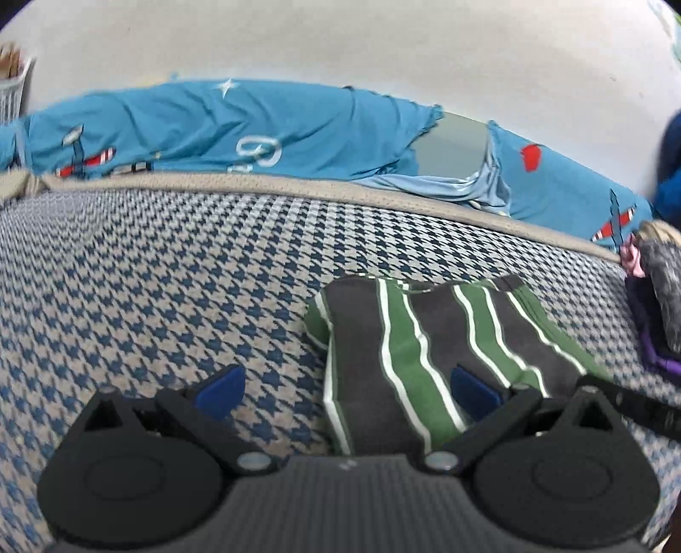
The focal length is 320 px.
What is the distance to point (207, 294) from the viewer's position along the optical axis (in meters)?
0.27

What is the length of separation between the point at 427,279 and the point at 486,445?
0.29m

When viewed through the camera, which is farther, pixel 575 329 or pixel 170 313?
pixel 575 329

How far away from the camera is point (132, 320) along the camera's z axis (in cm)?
23.1

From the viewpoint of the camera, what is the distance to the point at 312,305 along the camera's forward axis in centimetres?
23.2

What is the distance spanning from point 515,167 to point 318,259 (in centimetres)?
40.9

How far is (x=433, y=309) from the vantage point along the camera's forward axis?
0.810 feet

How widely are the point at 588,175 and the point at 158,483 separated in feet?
2.54

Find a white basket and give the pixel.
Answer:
(13, 89)

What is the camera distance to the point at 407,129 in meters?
0.45

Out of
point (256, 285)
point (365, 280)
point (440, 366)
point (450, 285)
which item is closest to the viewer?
point (440, 366)

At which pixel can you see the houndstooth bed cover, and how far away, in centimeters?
[170,277], 28.1 centimeters

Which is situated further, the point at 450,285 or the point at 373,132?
the point at 373,132

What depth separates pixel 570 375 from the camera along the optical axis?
7.90 inches

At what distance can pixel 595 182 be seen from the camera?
50.4cm

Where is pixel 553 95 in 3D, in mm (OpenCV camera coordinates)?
(434, -417, 467)

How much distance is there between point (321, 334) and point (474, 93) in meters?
0.55

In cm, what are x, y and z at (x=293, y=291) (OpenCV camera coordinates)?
(-5.1, -0.2, 29.5)

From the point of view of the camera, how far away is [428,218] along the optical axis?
0.46 meters
